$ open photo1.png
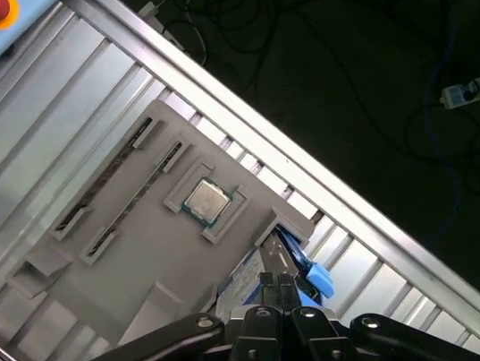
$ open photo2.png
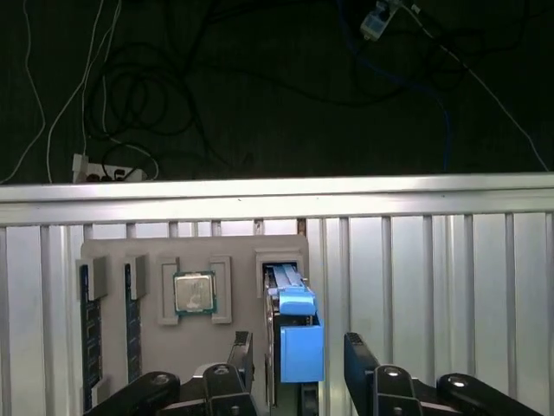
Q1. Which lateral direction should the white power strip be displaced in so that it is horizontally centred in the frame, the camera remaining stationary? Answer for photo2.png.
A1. right

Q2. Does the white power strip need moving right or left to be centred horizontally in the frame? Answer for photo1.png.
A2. left

